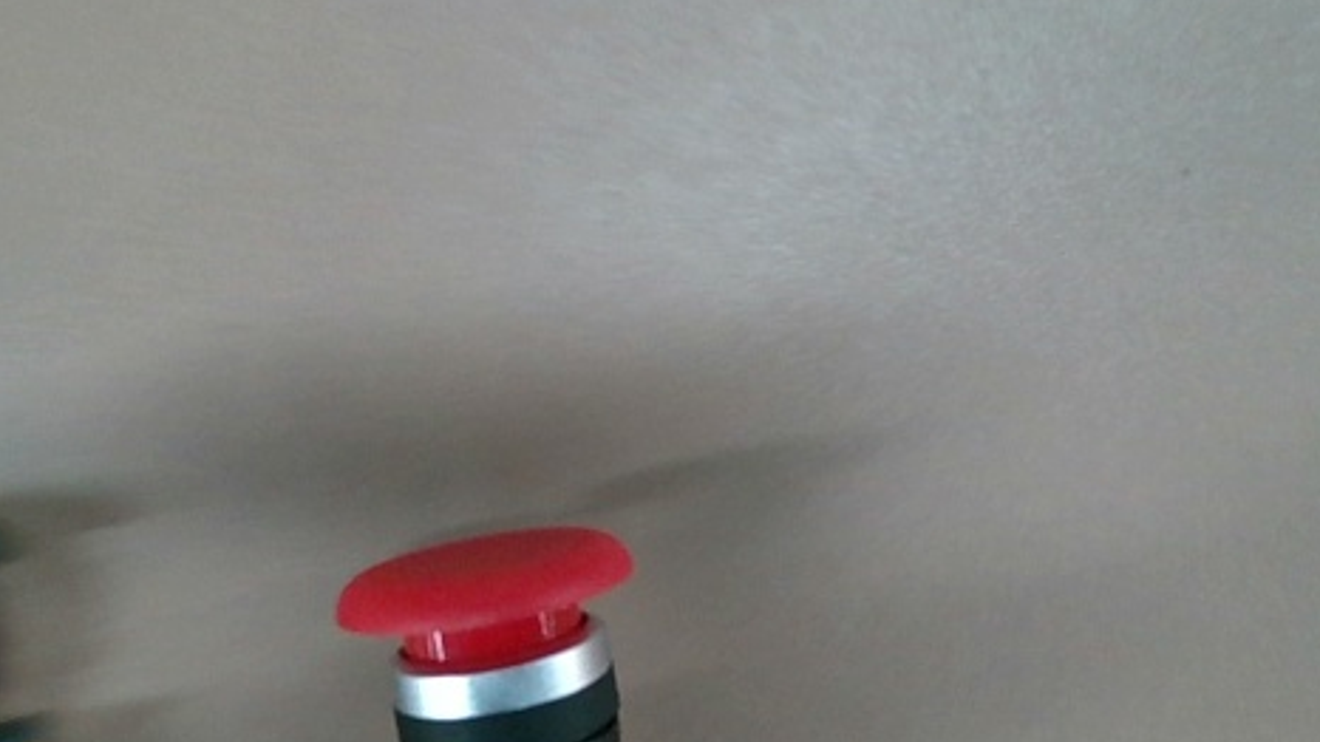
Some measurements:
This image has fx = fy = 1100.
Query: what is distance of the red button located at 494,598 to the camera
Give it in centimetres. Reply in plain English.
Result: The distance from the camera to the red button located at 494,598 is 13.9 centimetres.
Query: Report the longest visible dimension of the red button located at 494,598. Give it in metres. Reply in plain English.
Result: From one end to the other, the red button located at 494,598 is roughly 0.038 metres.
